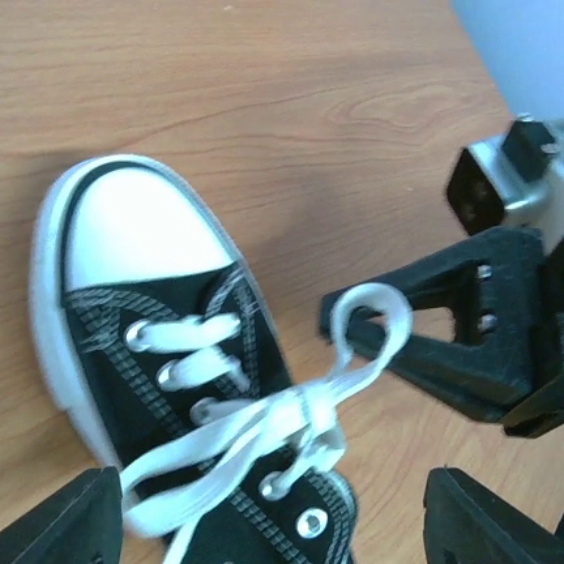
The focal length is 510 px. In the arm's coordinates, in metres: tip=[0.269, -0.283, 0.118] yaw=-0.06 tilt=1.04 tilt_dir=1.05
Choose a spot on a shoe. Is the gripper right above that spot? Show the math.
Shoe: pixel (161, 358)
Spot straight below the gripper: (142, 518)
Gap right in the picture ~ 0.004 m
Gap up in the picture ~ 0.050 m
Picture right, in the arm's axes = (cos(yaw), sin(yaw)) = (cos(-0.06), sin(-0.06)) = (0.998, -0.060)
Picture up, in the arm's axes = (-sin(yaw), cos(yaw)) = (0.060, 0.998)
Move = gap right * picture right + gap up * picture up = 0.004 * (0.998, -0.060) + 0.050 * (0.060, 0.998) = (0.007, 0.050) m
Goal = tip + move = (0.269, -0.283) + (0.007, 0.050) = (0.276, -0.233) m
Distance to move = sqrt(0.007**2 + 0.050**2) = 0.050 m
Lined up (within 0.02 m)? 0.050 >= 0.02, so no
